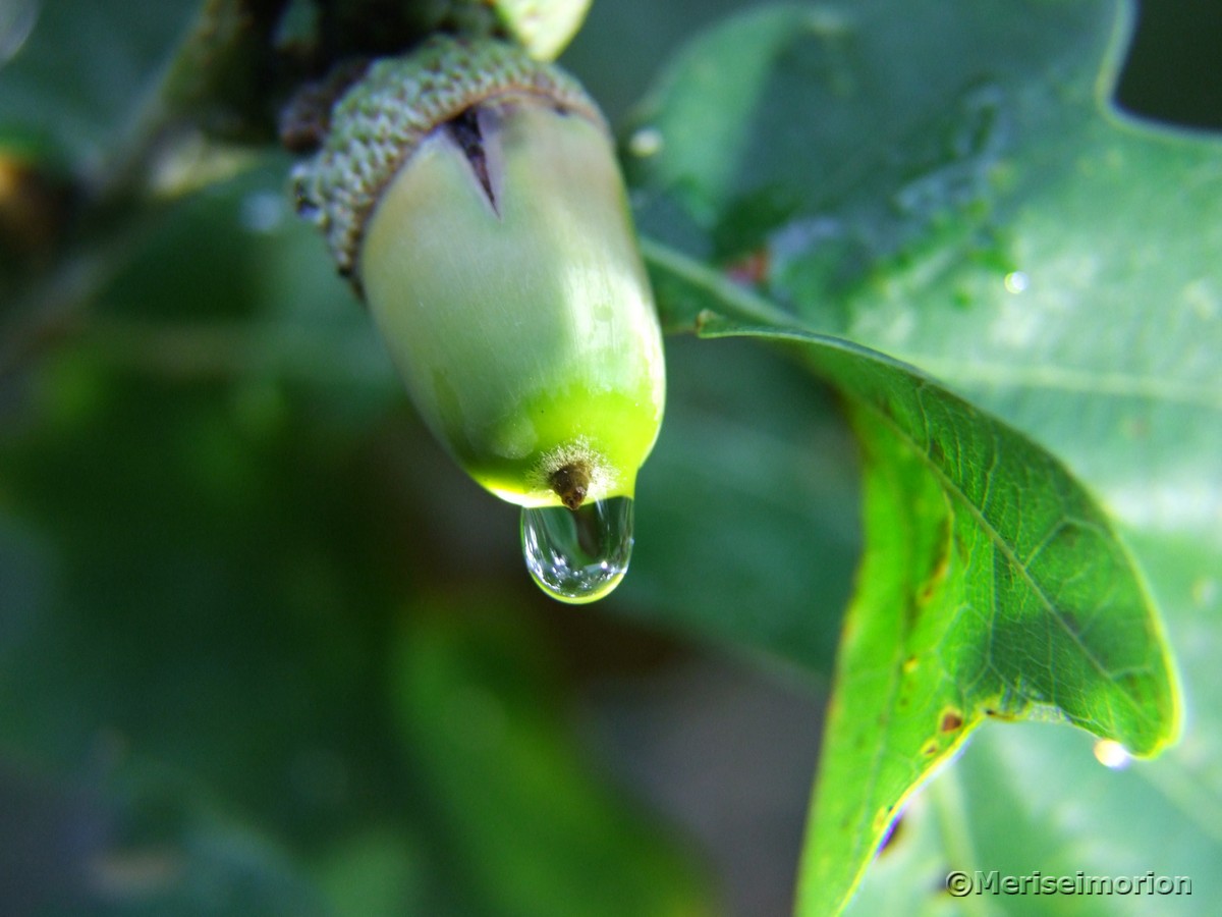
Measured along its longest side, the acorn at pixel [496, 268] is about 3 cm.
From the lens, the acorn at pixel [496, 268] is about 8 cm away.
The direct distance between the textured acorn cap at pixel [410, 120] and the acorn at pixel [496, 268] works out to 1 cm.
